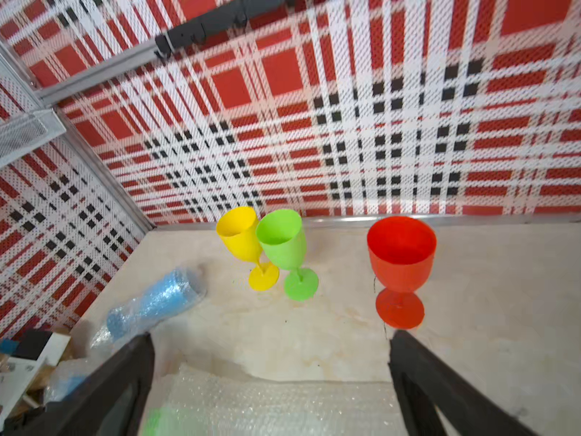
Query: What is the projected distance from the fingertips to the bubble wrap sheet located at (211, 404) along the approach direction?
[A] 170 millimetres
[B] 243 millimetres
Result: [A] 170 millimetres
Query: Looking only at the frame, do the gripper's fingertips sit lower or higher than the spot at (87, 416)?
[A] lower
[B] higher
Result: [B] higher
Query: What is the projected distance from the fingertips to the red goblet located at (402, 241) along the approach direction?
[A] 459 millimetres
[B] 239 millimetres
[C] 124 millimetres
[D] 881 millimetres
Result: [B] 239 millimetres
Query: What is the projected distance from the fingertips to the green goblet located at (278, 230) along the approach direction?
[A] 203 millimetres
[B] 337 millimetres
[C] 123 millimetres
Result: [B] 337 millimetres
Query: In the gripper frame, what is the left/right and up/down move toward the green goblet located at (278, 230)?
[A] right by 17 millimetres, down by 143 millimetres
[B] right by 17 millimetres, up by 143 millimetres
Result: [A] right by 17 millimetres, down by 143 millimetres
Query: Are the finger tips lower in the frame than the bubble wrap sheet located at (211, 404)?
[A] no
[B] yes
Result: [A] no
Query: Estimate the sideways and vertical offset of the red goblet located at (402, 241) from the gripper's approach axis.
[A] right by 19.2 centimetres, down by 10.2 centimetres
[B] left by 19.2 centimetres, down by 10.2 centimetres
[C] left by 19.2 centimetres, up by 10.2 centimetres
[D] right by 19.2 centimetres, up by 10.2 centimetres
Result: [A] right by 19.2 centimetres, down by 10.2 centimetres
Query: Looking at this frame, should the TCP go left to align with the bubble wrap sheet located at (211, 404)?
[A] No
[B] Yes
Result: [B] Yes
